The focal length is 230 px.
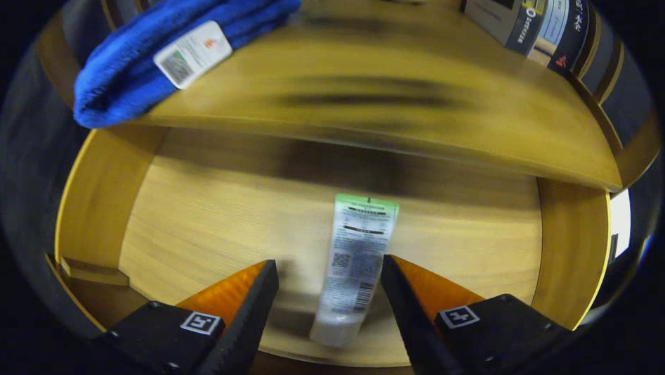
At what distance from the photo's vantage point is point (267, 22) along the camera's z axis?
0.463 feet

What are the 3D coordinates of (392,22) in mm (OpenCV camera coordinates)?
(62, -187, 167)

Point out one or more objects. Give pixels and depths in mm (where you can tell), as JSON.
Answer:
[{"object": "open drawer", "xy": [188, 207], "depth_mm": 197}, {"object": "folded blue towel", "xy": [152, 47]}, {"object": "white tube", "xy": [353, 263]}]

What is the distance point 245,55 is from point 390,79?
0.360 feet

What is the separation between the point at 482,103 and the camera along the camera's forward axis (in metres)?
0.112

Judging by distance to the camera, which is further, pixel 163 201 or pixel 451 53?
pixel 163 201

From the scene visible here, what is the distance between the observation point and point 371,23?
164 mm

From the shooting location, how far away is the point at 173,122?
11.5 cm

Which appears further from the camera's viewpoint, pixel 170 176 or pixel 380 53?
pixel 170 176

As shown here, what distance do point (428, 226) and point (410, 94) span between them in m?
0.133

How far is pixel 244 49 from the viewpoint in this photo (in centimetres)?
14.1

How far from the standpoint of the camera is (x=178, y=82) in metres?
0.114

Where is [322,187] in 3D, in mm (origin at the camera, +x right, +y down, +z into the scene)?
(-9, 0, 206)

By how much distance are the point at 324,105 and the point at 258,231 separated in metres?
0.138

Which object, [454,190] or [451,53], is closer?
[451,53]

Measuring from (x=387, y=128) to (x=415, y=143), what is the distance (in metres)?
0.016

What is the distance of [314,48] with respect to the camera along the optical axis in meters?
0.138

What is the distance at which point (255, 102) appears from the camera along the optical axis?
0.112 m
